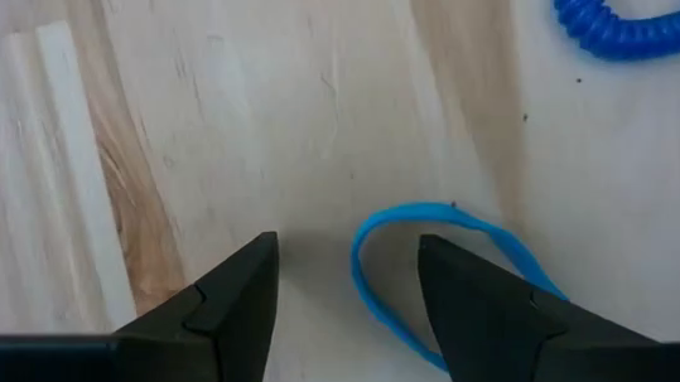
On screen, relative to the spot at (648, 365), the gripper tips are higher.
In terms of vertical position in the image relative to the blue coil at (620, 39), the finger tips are further down.
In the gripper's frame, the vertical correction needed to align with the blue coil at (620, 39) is 0.056 meters up.
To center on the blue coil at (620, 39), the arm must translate right.
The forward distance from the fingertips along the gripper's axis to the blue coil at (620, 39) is 0.013 meters.
